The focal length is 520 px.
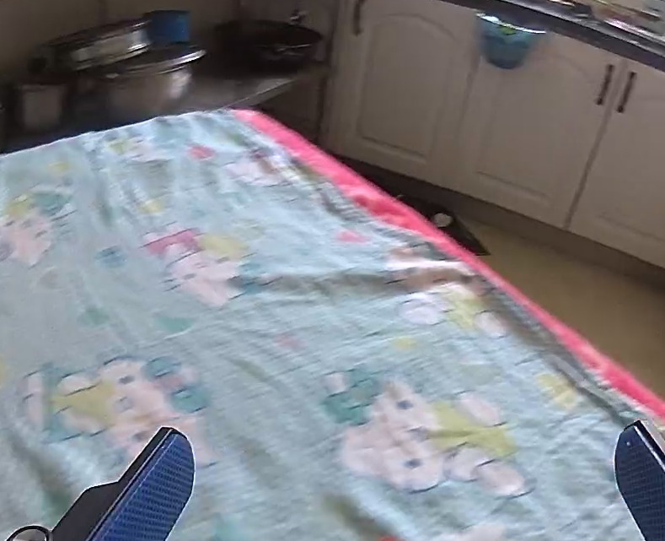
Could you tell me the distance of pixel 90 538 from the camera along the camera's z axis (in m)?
0.070

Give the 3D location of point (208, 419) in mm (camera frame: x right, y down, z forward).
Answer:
(-76, 88, 296)

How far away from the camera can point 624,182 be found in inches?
53.19

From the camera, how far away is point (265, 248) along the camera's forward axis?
0.442 metres

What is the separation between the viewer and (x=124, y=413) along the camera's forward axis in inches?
11.41

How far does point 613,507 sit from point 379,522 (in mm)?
152

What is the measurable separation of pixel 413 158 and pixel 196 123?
3.570 feet

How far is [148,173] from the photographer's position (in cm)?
52.3

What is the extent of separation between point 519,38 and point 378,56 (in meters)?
0.454

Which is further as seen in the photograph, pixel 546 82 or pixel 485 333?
pixel 546 82

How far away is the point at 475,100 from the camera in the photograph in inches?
56.41

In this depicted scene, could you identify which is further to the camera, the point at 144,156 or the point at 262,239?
the point at 144,156

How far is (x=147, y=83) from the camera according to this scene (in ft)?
2.962

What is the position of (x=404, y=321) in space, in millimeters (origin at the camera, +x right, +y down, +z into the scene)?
(54, 38, 386)

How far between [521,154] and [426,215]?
0.354m

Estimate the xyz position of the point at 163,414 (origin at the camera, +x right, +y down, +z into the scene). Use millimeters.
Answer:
(-103, 85, 294)

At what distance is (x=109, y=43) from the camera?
906 millimetres

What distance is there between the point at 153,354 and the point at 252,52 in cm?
119.9

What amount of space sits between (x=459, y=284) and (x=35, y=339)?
0.338m

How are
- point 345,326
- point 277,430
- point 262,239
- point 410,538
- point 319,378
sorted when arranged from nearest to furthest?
point 410,538
point 277,430
point 319,378
point 345,326
point 262,239

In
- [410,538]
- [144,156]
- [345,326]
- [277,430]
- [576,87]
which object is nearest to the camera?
[410,538]

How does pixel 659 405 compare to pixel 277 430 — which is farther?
pixel 659 405

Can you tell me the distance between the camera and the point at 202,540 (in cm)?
23.2
